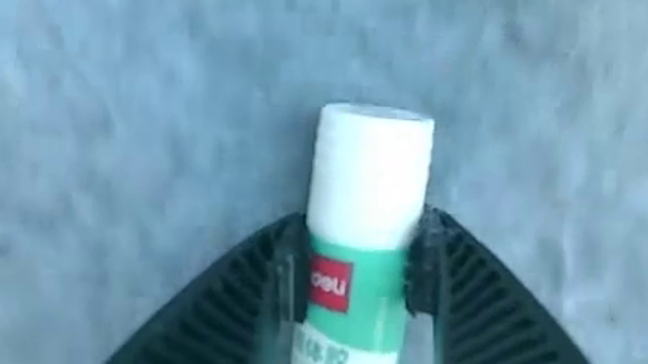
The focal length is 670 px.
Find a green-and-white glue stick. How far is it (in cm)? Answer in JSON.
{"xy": [370, 159], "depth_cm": 10.9}
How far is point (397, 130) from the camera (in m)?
0.11
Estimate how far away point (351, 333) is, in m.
0.12
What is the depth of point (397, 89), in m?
0.12
